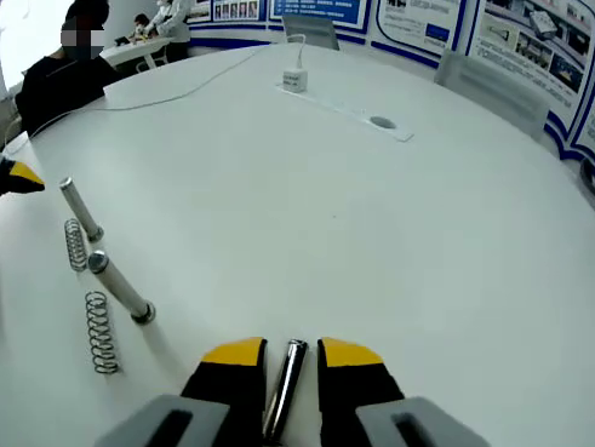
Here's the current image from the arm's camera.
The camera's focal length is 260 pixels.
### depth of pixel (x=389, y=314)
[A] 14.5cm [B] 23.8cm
A

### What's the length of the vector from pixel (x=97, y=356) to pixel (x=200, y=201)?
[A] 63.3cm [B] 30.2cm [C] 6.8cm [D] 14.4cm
D

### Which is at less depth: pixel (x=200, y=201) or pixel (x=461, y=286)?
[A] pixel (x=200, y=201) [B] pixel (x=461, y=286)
B

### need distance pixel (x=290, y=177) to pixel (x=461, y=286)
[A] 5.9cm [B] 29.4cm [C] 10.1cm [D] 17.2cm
D

